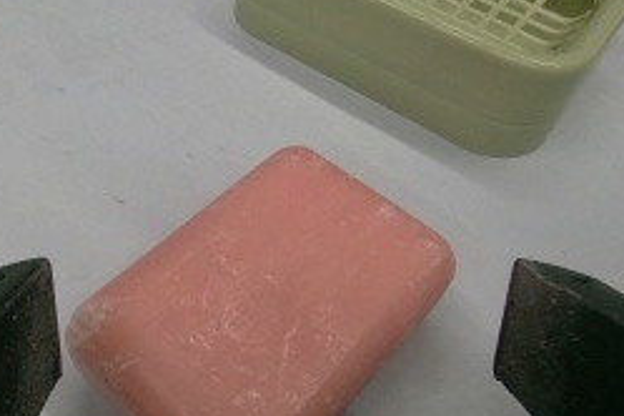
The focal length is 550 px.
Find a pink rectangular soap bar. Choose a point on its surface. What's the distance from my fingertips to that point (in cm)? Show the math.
Where the fingertips would meet: pixel (275, 299), depth: about 11.2 cm
Pink rectangular soap bar: pixel (261, 322), depth: about 10.9 cm
Ahead = object depth - fingertip depth = 10.9 - 11.2 = -0.3 cm
Right of the fingertips: about -0.3 cm
Down from the fingertips: about 0.4 cm
Total distance = sqrt(ahead^2 + right^2 + down^2) = sqrt((-0.3)^2 + (-0.3)^2 + 0.4^2) = 0.6 cm
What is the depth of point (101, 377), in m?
0.093
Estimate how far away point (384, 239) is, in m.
0.119
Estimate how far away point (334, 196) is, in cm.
12.5
